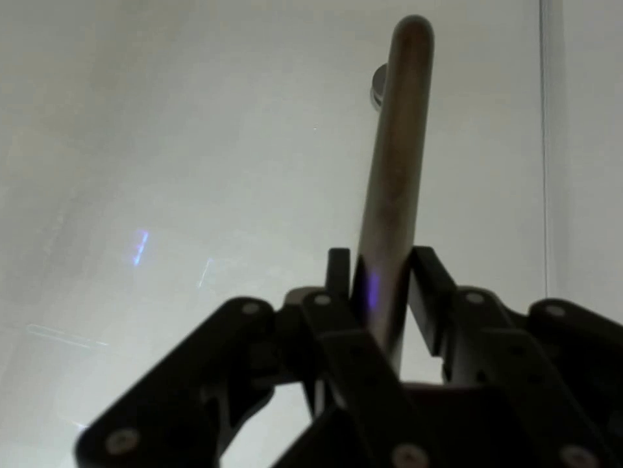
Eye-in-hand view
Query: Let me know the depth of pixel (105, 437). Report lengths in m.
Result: about 0.080 metres
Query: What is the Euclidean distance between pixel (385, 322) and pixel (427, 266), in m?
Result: about 0.023 metres
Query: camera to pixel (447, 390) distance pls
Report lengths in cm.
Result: about 9.8 centimetres
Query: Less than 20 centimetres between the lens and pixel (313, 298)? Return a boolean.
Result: true
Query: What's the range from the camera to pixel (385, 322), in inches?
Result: about 6.0 inches
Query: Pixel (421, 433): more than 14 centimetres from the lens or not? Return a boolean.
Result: false
